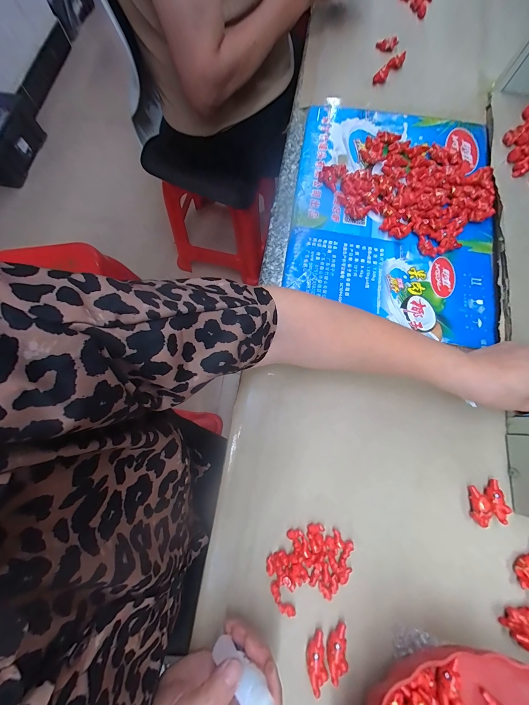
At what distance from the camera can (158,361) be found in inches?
6.83

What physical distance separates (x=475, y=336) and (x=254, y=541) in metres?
0.37

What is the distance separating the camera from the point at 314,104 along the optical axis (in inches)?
18.40

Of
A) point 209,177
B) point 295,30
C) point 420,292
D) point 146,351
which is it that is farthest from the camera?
point 209,177

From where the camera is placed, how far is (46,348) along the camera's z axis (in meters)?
0.12

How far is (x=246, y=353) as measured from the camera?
0.758ft

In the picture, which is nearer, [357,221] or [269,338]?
[269,338]

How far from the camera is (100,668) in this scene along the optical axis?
173 mm

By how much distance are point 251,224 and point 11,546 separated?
36.13 inches

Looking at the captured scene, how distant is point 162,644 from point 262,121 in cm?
89.6

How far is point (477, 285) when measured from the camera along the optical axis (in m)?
0.38

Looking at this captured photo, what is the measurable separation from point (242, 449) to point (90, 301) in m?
0.24

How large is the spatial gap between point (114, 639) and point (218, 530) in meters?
0.13

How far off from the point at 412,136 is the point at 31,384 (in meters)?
0.60

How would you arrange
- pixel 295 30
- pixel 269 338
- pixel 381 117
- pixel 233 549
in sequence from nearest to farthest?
pixel 269 338 → pixel 233 549 → pixel 381 117 → pixel 295 30

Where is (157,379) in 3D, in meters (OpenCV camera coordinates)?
(-0.072, 0.018, 0.181)

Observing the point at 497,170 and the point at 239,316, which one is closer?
the point at 239,316

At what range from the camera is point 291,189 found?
429 millimetres

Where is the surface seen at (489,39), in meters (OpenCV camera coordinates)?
(0.430, -0.599, 0.517)

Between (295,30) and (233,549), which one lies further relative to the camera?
(295,30)

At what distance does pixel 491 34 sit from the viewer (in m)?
0.52

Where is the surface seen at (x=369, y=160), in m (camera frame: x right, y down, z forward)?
(0.166, -0.303, 0.426)

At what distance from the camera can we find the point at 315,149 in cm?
43.9
